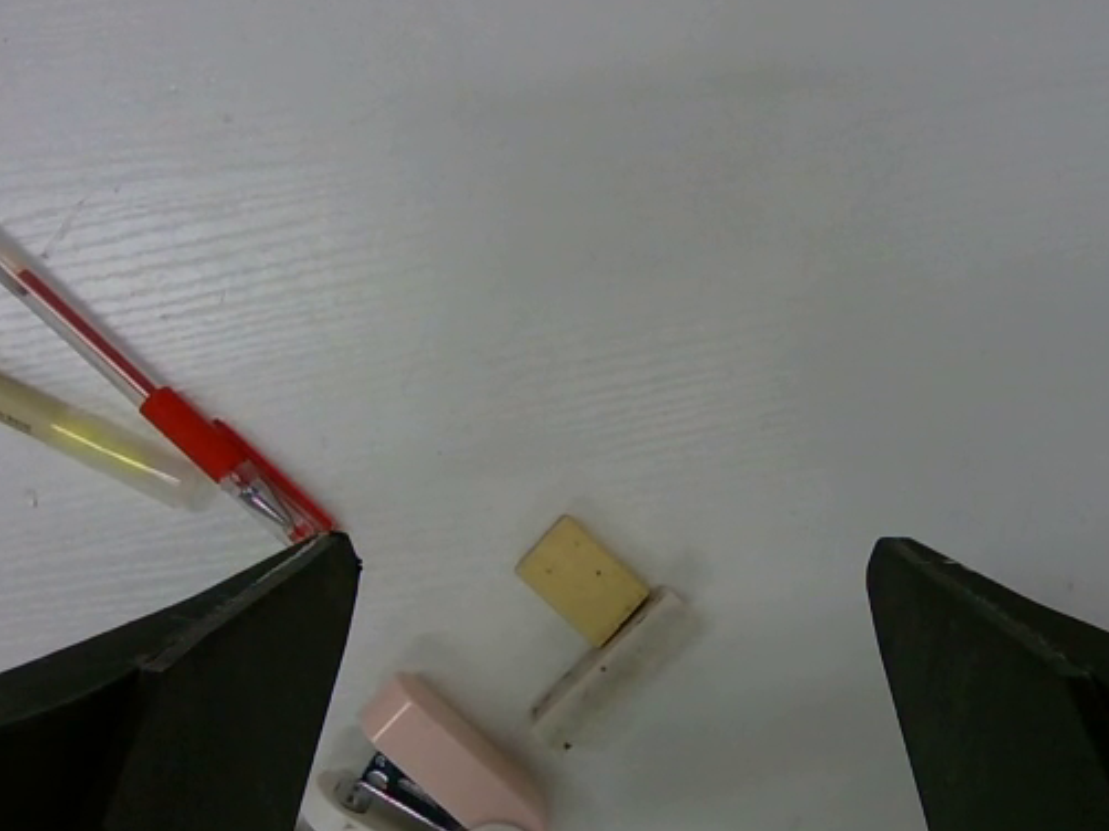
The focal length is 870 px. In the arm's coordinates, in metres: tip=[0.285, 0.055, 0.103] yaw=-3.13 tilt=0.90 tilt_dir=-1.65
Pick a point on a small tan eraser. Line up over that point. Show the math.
Small tan eraser: at (573, 571)
Where the gripper would land: (573, 523)
Offset right in the image ≈ 0.000 m
Offset up in the image ≈ -0.013 m
Image right, in the arm's axes = (cos(yaw), sin(yaw)) = (cos(-3.13), sin(-3.13)) = (-1.000, -0.012)
Image up, in the arm's axes = (-sin(yaw), cos(yaw)) = (0.012, -1.000)
Move = offset right × image right + offset up × image up = 0.000 × (-1.000, -0.012) + (-0.013) × (0.012, -1.000) = (0.000, 0.013) m
Goal = tip + move = (0.285, 0.055) + (0.000, 0.013) = (0.285, 0.068) m
Length of the move = √(0.000² + 0.013²) = 0.013 m
Lined up before moving (within 0.02 m)? 0.013 < 0.02, so yes
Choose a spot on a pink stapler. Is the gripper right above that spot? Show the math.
Pink stapler: at (440, 812)
Where the gripper would land: (573, 523)
Offset right in the image ≈ -0.036 m
Offset up in the image ≈ -0.074 m
Image right, in the arm's axes = (cos(yaw), sin(yaw)) = (cos(-3.13), sin(-3.13)) = (-1.000, -0.012)
Image up, in the arm's axes = (-sin(yaw), cos(yaw)) = (0.012, -1.000)
Move = offset right × image right + offset up × image up = -0.036 × (-1.000, -0.012) + (-0.074) × (0.012, -1.000) = (0.035, 0.074) m
Goal = tip + move = (0.285, 0.055) + (0.035, 0.074) = (0.320, 0.129) m
Length of the move = √(0.035² + 0.074²) = 0.082 m
Lined up (within 0.02 m)? 0.082 ≥ 0.02, so no
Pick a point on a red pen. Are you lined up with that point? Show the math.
Red pen: at (208, 443)
Where the gripper would land: (573, 523)
Offset right in the image ≈ -0.099 m
Offset up in the image ≈ 0.023 m
Image right, in the arm's axes = (cos(yaw), sin(yaw)) = (cos(-3.13), sin(-3.13)) = (-1.000, -0.012)
Image up, in the arm's axes = (-sin(yaw), cos(yaw)) = (0.012, -1.000)
Move = offset right × image right + offset up × image up = -0.099 × (-1.000, -0.012) + 0.023 × (0.012, -1.000) = (0.099, -0.022) m
Goal = tip + move = (0.285, 0.055) + (0.099, -0.022) = (0.384, 0.033) m
Length of the move = √(0.099² + (-0.022)²) = 0.101 m
Lined up (within 0.02 m)? 0.101 ≥ 0.02, so no
